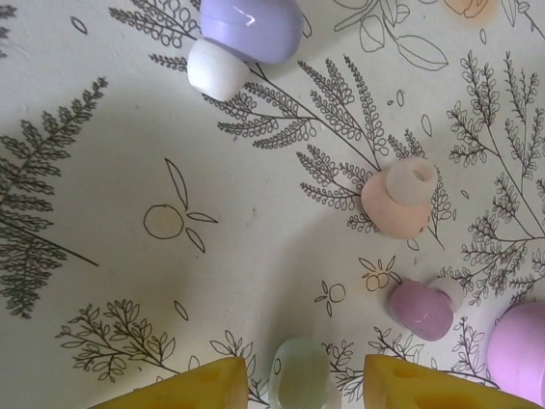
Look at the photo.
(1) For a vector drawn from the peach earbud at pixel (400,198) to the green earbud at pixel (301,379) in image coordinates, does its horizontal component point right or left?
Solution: Left
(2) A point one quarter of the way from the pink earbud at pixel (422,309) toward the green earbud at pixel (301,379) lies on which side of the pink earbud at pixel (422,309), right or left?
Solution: Left
